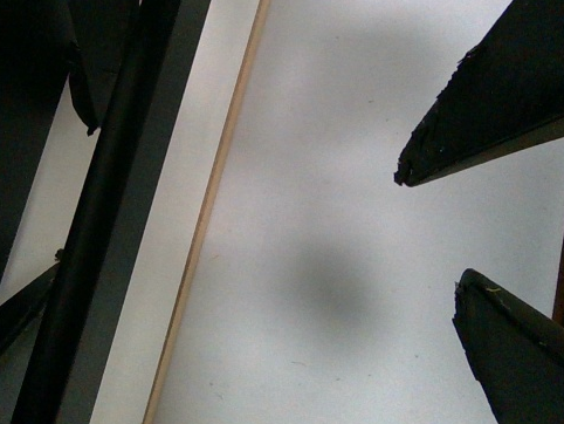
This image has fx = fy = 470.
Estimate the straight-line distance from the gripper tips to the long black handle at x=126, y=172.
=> 0.046 m
